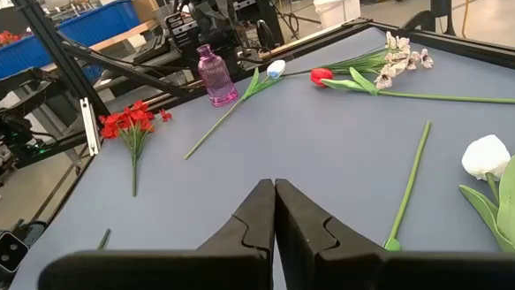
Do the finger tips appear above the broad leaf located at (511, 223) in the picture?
yep
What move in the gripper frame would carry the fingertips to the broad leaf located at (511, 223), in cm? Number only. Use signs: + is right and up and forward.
[18, -7, 7]
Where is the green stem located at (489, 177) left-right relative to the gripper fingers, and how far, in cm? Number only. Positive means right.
20
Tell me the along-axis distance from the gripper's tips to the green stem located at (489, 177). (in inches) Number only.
5
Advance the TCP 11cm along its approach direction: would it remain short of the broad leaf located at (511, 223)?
nope
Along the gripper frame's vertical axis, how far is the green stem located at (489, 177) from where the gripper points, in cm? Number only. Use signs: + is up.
-6
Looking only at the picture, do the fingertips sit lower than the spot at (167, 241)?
nope
